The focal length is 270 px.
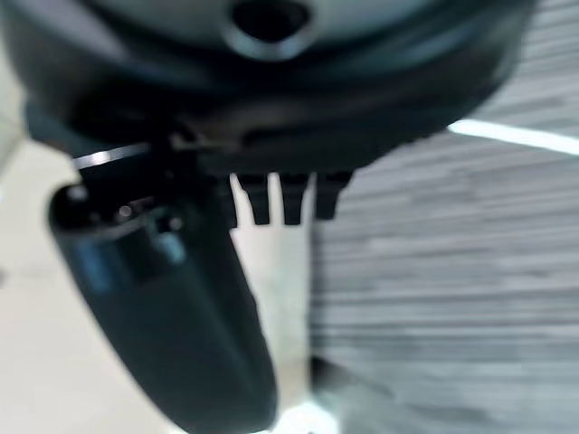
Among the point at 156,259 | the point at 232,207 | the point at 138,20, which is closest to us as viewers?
the point at 138,20

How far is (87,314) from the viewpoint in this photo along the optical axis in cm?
29.9

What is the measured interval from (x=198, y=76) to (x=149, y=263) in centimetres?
4.0

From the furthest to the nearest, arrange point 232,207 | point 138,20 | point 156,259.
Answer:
point 232,207 → point 156,259 → point 138,20

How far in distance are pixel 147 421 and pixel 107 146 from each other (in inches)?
10.29

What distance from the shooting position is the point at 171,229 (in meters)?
0.064

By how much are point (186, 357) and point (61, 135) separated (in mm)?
61

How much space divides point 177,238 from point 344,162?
0.044 m

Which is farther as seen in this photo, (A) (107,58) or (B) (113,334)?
(B) (113,334)

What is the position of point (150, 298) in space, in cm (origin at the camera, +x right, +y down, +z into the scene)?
(-3.2, 1.7, 6.4)

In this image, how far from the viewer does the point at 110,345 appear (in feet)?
0.228

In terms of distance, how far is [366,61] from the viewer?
4.4 centimetres

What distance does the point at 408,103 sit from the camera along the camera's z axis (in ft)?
0.167

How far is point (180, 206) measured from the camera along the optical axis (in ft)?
0.220

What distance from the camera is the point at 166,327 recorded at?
0.069 m

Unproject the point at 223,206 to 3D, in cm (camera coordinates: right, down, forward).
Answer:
(-2.2, -0.7, 9.3)

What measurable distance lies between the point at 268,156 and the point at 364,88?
0.026 m

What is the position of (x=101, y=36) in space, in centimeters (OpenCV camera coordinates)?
(-2.7, -2.8, 3.9)

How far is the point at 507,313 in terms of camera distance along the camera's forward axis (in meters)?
0.515

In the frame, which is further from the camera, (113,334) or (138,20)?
(113,334)

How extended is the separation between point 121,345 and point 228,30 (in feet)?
0.242

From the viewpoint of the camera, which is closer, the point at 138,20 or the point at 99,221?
the point at 138,20

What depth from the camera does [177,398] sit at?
83 mm
